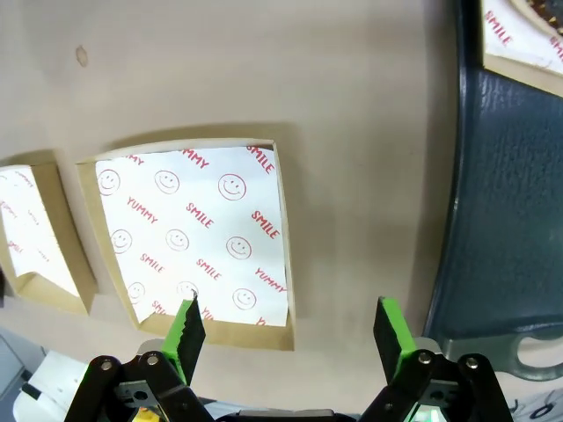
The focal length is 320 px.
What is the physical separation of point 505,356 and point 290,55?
0.877ft

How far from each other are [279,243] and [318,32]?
12.4 centimetres

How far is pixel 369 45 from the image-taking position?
14.2 cm

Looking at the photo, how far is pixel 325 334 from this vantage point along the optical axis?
23.3 cm

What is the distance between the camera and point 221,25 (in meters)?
0.147

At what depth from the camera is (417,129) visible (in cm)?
15.7

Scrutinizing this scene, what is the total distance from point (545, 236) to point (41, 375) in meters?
0.802

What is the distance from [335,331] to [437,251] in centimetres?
9.7

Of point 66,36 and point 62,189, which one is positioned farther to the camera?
point 62,189

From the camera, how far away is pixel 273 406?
11.45 inches

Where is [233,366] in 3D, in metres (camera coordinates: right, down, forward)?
(-0.048, 0.135, 0.268)

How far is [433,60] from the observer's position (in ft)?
0.456

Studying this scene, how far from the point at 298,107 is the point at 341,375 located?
219 millimetres

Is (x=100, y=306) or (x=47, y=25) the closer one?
(x=47, y=25)

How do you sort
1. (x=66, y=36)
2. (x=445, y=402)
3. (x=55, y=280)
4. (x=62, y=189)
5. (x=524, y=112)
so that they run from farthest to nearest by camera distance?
(x=55, y=280)
(x=62, y=189)
(x=66, y=36)
(x=524, y=112)
(x=445, y=402)

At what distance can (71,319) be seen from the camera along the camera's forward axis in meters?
0.296

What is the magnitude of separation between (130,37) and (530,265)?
30.1 centimetres

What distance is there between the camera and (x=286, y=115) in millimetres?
166

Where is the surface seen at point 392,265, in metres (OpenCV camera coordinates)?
(0.069, 0.030, 0.197)

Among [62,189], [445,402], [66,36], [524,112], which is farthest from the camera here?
[62,189]

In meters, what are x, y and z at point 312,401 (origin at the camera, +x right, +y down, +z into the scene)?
(0.026, 0.178, 0.276)

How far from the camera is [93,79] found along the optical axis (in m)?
0.169
